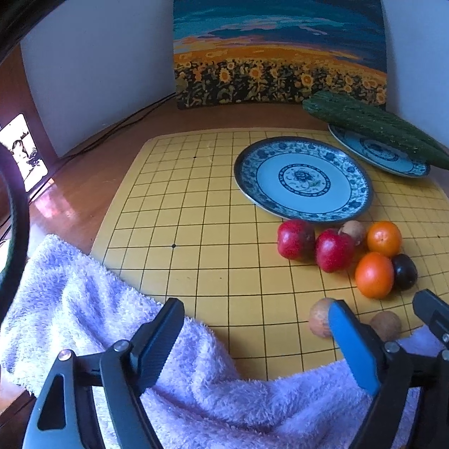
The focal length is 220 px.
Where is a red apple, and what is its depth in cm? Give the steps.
Location: (334, 246)
Edges: (334, 228), (334, 271)
Apparent span = 271 - 228 = 43 px
True span ≈ 3.0 cm
Distance = focal length · true span / apparent span = 220 · 3.0 / 43 = 15.3 cm
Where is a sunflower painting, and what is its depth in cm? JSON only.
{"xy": [245, 68], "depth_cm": 33.5}
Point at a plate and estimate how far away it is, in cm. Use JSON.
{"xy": [296, 177], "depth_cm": 22.3}
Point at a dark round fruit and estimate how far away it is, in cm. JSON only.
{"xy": [405, 269], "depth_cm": 13.8}
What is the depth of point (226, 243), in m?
0.18
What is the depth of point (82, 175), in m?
0.25
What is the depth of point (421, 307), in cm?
10.0
